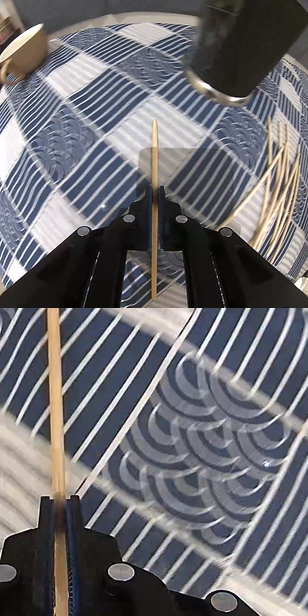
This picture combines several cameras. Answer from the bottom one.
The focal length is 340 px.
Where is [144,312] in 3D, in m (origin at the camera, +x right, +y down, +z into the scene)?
(-0.002, -0.069, 0.146)

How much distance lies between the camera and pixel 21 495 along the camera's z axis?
13.4 cm

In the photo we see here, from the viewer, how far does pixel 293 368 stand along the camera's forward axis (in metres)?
0.152

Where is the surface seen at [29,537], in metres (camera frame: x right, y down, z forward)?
(-0.036, 0.023, 0.094)

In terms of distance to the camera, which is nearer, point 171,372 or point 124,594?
point 124,594

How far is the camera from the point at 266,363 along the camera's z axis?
0.492 feet

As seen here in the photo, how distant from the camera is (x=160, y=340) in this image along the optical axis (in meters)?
0.145

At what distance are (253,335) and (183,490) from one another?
0.080m

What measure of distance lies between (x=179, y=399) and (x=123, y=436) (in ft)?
0.096

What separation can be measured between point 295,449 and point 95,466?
9.2cm

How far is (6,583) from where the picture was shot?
7.1 centimetres

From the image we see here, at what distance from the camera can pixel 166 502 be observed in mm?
141

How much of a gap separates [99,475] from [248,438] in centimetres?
6.7

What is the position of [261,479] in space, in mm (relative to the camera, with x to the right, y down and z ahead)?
(49, 8, 146)

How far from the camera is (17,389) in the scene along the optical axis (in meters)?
0.137

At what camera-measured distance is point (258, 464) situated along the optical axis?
14.6 centimetres

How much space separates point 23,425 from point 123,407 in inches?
1.74

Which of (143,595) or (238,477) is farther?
(238,477)

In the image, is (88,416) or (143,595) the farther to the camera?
(88,416)

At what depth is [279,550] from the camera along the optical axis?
145mm

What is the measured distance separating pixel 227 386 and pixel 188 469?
4.1cm
